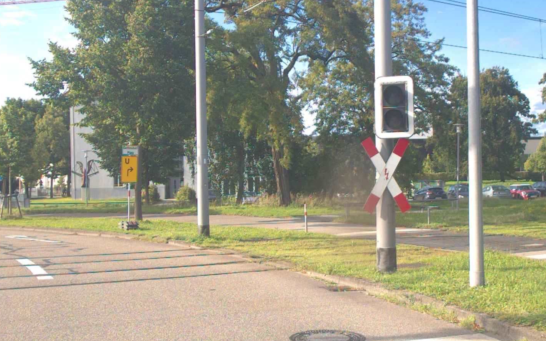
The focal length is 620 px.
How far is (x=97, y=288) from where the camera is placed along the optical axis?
9756mm

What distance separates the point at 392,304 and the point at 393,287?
23.7 inches

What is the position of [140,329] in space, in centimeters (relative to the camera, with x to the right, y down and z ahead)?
(-145, 166, 679)

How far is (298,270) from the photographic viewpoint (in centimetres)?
1149

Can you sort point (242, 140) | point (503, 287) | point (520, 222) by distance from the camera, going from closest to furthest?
point (503, 287)
point (520, 222)
point (242, 140)

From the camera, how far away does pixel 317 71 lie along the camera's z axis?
36449mm

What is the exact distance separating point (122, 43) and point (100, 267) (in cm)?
1251

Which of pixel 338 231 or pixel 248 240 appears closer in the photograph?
pixel 248 240

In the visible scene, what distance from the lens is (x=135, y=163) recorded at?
21801 mm

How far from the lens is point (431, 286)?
8.56 metres

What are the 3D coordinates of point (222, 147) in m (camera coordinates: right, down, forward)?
(-3.16, -1.36, 38.55)

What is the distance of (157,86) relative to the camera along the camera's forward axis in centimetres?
2178

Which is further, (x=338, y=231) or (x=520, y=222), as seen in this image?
(x=520, y=222)

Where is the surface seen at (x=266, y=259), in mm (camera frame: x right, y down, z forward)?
(-147, 1849, 13516)

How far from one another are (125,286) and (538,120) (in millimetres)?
74924

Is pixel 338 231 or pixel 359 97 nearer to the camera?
pixel 338 231

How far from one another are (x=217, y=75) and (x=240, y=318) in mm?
20297

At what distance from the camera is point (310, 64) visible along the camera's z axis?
3567 centimetres

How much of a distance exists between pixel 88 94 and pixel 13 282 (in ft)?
43.5

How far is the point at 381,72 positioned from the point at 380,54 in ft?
7.91

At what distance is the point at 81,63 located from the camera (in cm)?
2258

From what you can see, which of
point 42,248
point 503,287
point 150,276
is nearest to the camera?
point 503,287

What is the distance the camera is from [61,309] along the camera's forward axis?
8137mm
